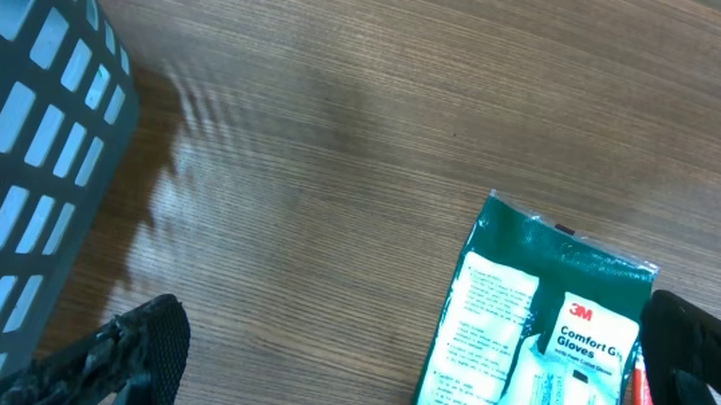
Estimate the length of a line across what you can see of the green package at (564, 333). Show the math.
Real span ≈ 13.2 cm
Opposite edges: (448, 295), (633, 356)
Apparent span = √((633 − 448)² + (356 − 295)²) = 195 px
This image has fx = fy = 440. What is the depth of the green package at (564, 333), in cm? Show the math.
Depth = focal length × real span / apparent span = 440 × 13.2 / 195 = 29.8 cm
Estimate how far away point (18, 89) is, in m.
0.163
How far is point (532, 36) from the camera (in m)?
0.366
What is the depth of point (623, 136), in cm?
35.4
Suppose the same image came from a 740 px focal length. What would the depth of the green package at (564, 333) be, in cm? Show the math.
Depth = focal length × real span / apparent span = 740 × 13.2 / 195 = 50.1 cm
